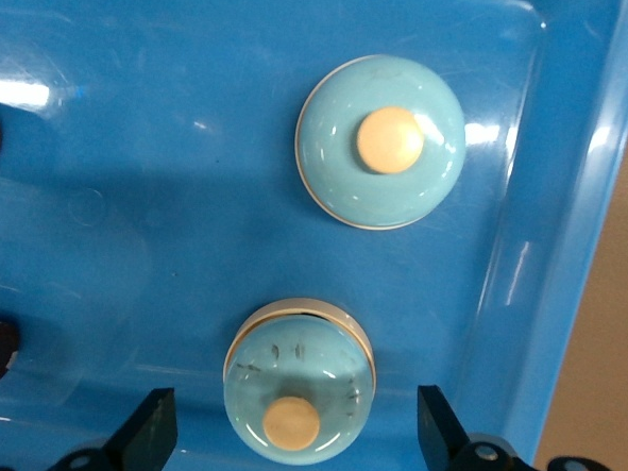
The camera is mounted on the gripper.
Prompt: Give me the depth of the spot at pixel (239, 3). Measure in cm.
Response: ~16.1 centimeters

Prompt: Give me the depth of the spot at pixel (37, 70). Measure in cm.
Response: ~16.9 centimeters

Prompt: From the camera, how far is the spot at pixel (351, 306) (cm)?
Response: ~17.7 centimeters

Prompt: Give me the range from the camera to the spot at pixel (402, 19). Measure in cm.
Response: ~15.8 centimeters

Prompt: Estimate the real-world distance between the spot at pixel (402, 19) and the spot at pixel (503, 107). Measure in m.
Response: ~0.052 meters

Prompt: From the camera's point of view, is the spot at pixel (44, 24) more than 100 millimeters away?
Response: Yes

